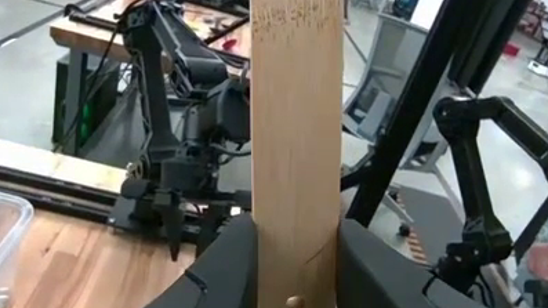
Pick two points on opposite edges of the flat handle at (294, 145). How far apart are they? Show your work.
Real size ≈ 1.9 cm
Opposite edges: (251, 145), (340, 145)
Size in pixels = 340 − 251 = 89 px
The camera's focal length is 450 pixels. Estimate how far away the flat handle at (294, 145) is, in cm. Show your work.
Depth = focal length × real size ÷ size in pixels = 450 × 1.9 ÷ 89 = 9.6 cm
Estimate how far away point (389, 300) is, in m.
0.069
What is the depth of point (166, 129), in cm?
75.4
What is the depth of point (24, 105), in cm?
274.6
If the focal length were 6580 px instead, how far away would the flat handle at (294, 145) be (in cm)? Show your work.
Depth = focal length × real size ÷ size in pixels = 6580 × 1.9 ÷ 89 = 140.5 cm
